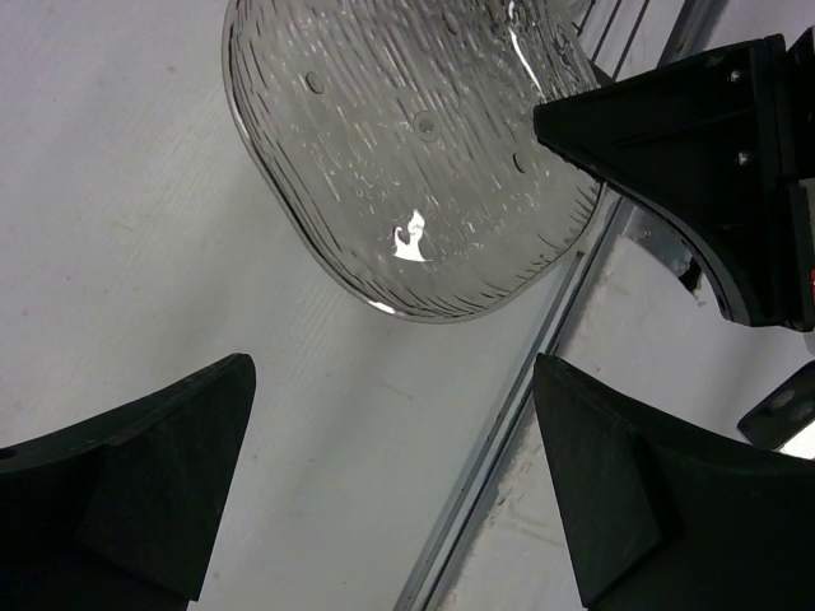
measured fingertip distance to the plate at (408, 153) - 0.087 m
